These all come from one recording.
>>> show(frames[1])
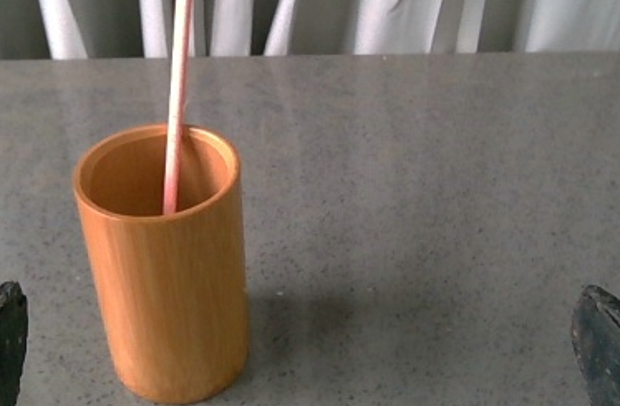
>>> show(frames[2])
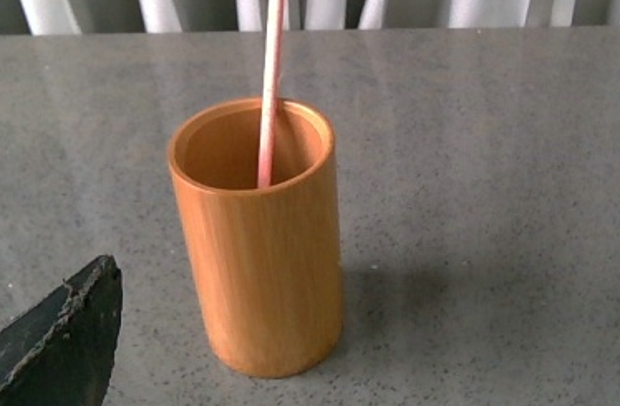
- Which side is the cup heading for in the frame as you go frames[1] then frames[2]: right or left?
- Right
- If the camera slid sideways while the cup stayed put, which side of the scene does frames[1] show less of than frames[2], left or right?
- Left
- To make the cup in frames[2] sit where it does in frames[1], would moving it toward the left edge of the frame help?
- Yes
